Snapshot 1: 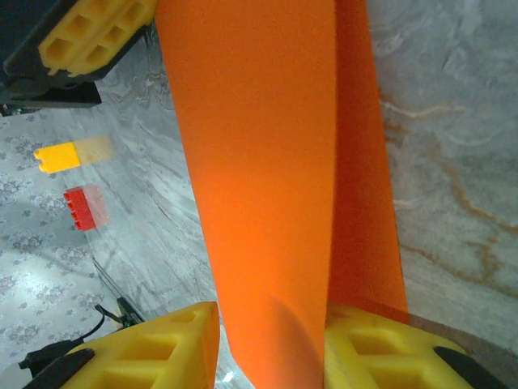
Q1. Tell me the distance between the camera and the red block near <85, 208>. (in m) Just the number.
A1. 0.48

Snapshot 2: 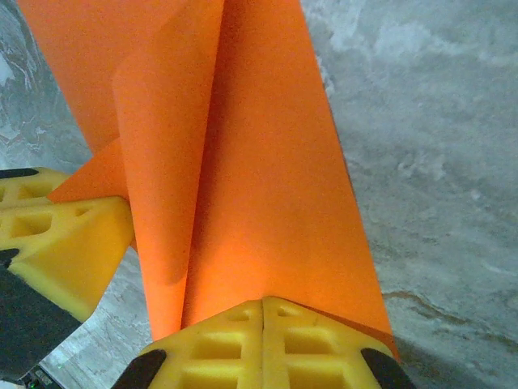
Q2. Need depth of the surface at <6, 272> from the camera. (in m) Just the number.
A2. 0.08

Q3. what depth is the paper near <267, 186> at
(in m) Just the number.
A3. 0.08

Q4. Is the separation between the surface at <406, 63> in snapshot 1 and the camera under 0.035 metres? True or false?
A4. false

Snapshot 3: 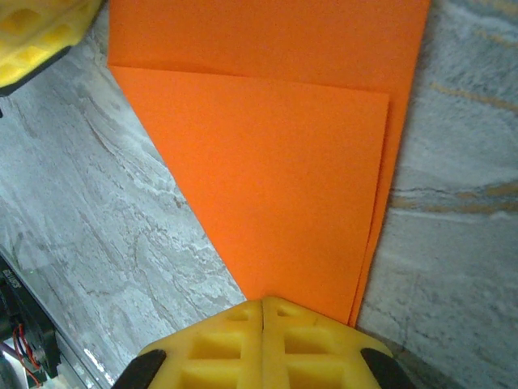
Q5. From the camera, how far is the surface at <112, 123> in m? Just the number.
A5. 0.13

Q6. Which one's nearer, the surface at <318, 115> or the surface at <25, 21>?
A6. surface at <318, 115>

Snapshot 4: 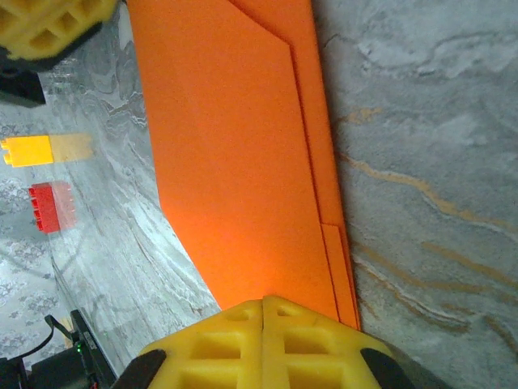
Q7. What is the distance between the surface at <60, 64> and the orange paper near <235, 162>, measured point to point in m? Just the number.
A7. 0.23

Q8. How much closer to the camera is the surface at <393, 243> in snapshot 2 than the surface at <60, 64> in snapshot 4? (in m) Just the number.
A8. 0.18

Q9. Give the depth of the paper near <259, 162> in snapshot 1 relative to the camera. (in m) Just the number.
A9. 0.11

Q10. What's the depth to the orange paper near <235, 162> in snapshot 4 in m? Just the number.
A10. 0.09

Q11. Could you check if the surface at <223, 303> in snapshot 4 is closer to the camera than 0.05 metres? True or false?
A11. false

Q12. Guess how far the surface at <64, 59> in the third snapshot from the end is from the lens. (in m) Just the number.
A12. 0.11

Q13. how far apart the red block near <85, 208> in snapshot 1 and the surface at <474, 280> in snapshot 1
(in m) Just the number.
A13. 0.51

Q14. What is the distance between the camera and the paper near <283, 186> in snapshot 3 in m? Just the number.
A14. 0.08

